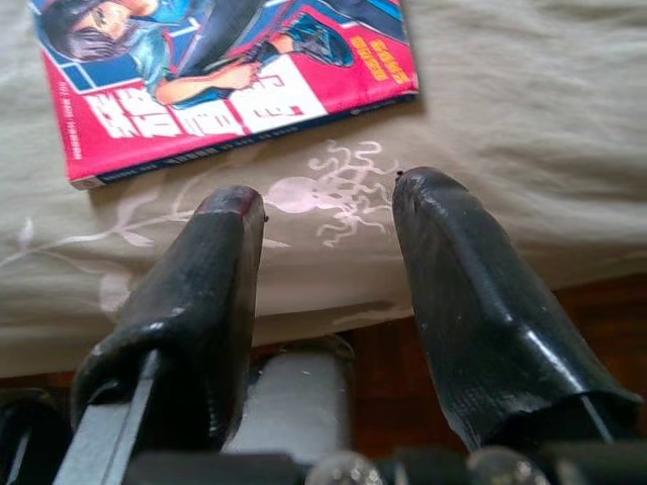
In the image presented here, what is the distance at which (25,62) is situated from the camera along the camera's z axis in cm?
25.9

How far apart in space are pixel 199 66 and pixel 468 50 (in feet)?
0.51

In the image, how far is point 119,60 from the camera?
0.807 feet

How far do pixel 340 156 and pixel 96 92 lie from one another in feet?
0.50

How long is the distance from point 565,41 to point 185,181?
225mm

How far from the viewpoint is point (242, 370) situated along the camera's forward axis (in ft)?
0.23

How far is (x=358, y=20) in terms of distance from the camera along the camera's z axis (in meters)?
0.23

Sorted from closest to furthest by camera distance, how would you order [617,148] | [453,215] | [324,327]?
[453,215], [617,148], [324,327]

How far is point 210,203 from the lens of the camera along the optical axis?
8.0 cm

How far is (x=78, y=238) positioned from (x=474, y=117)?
0.25m

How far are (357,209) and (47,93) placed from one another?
21.0 cm

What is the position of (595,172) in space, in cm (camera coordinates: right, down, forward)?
(15.0, -3.6, 21.8)

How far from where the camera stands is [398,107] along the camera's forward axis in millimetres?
228

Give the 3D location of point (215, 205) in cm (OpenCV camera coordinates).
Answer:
(-2.0, -0.6, 7.8)

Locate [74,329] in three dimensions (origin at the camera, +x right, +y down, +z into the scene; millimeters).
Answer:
(-171, 64, 282)

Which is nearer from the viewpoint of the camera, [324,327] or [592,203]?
[592,203]

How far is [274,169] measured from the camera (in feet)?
0.77

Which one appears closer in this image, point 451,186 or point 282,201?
point 451,186

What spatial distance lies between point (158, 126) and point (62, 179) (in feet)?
0.24

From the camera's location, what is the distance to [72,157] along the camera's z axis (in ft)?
0.79

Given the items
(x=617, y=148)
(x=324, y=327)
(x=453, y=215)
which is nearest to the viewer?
(x=453, y=215)

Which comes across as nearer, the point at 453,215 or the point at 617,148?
the point at 453,215

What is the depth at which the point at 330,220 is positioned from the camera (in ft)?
0.77
